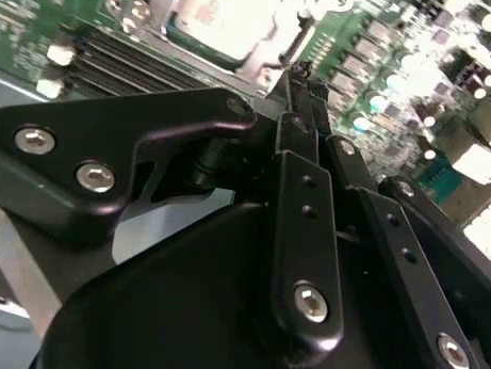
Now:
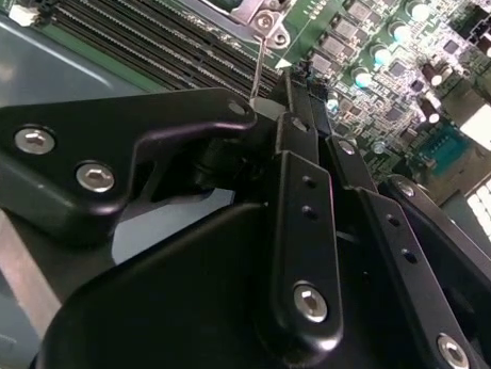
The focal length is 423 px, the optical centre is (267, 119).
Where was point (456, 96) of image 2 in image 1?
[449, 133]
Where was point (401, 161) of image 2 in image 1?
hidden
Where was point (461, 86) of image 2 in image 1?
[453, 124]
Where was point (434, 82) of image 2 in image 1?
[426, 123]
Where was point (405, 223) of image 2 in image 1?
on the gripper
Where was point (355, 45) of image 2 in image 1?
[352, 92]
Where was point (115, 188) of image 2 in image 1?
on the gripper
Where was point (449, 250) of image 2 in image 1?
on the gripper
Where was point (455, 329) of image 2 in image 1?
on the gripper
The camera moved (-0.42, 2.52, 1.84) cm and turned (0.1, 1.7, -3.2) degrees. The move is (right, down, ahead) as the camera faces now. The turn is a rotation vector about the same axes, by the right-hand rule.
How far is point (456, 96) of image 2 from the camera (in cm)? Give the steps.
In image 1: (449, 133)
Lens distortion: small
Without the rotation = (449, 133) rotated by (-0.1, -1.7, 3.2) degrees = (433, 143)
Disparity in y = 143 - 96 = 47 px
Pixels from centre = 143 - 119 = 24 px
Depth = (focal length * move down - pixels from centre * move ahead) / disparity = (423 * 2.52 - 24 * 1.84) / 47 = (1065.96 - 44.16) / 47 = 1021.8 / 47 = 21.7 cm
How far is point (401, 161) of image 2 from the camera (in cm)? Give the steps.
In image 1: hidden, so can't triangulate
Depth by eye ≈ 24.2 cm
